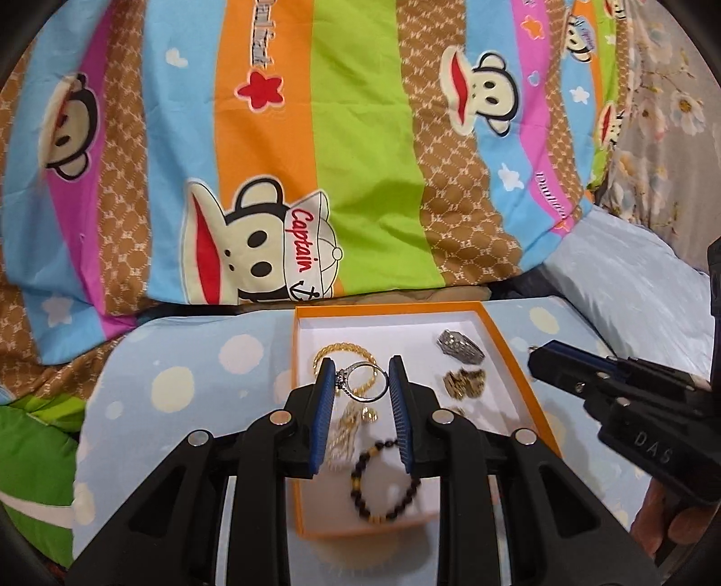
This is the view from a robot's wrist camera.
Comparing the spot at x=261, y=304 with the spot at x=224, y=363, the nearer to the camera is the spot at x=224, y=363.
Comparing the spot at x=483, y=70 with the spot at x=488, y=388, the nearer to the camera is the spot at x=488, y=388.
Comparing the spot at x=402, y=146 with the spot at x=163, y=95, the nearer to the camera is the spot at x=163, y=95.
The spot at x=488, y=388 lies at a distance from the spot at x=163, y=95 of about 0.496 meters.
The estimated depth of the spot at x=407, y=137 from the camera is 0.354 meters.
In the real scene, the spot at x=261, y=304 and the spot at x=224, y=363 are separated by 0.111 meters, point to point.
